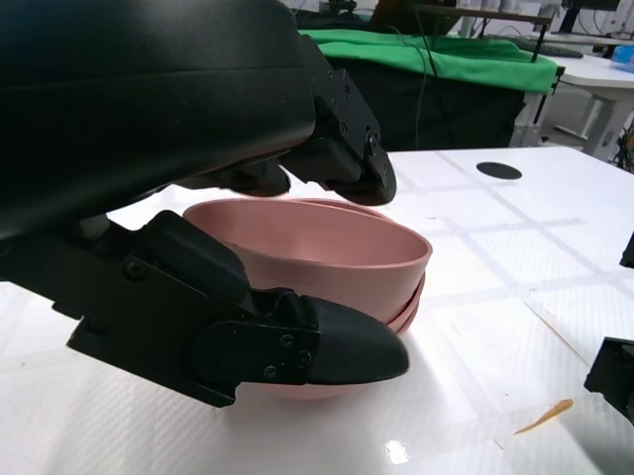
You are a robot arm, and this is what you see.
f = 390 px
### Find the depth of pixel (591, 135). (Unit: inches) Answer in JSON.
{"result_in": 45.7}

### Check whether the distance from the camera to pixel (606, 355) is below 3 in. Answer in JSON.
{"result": false}

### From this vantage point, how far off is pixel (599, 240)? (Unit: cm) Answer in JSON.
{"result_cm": 38.7}

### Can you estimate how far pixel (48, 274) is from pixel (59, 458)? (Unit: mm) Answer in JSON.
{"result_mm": 157}

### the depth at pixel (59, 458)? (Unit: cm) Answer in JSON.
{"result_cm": 18.1}

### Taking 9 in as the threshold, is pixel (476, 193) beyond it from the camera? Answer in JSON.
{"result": true}

